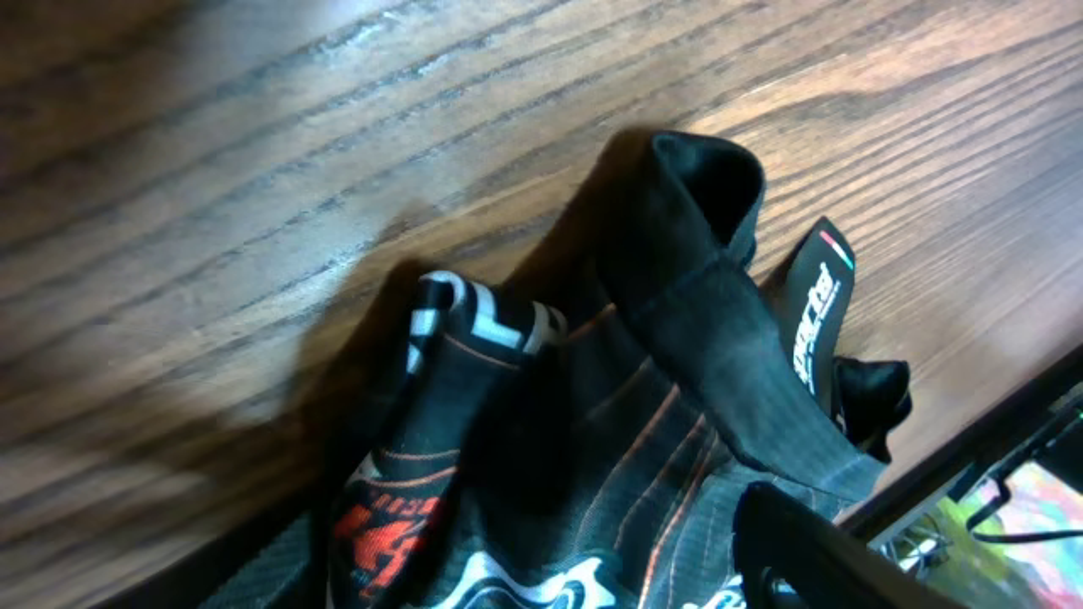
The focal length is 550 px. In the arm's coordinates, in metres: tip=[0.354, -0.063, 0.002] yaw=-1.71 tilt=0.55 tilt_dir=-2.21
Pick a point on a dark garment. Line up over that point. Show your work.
Dark garment: at (599, 406)
Spot straight below the gripper: (537, 500)
Error right in the image ~ 0.008 m
Error up in the image ~ 0.025 m
Image right, in the arm's axes = (cos(yaw), sin(yaw)) = (cos(-1.71), sin(-1.71)) = (-0.139, -0.990)
Image up, in the arm's axes = (-sin(yaw), cos(yaw)) = (0.990, -0.139)
Move = error right * image right + error up * image up = 0.008 * (-0.139, -0.990) + 0.025 * (0.990, -0.139) = (0.024, -0.011) m
New position = tip + move = (0.354, -0.063) + (0.024, -0.011) = (0.378, -0.074) m
Length of the move = sqrt(0.024**2 + (-0.011)**2) = 0.026 m
Already lined up (within 0.02 m)? 0.026 >= 0.02, so no
